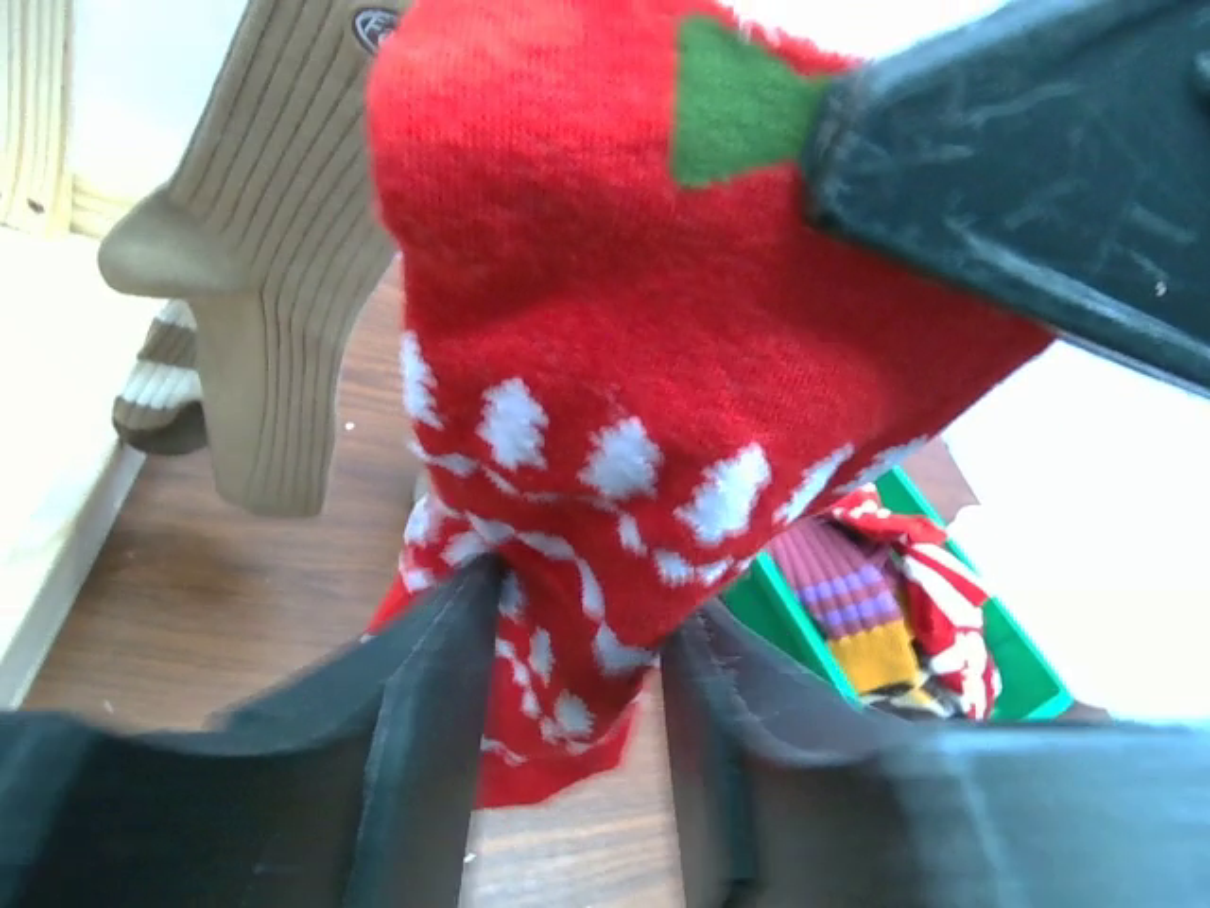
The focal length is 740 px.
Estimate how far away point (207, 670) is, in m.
0.348
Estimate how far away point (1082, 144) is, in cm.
6.6
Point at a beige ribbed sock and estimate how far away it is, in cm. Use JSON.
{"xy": [261, 188], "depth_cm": 24.1}
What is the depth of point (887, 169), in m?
0.063
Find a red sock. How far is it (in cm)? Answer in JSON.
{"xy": [653, 367], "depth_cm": 8.2}
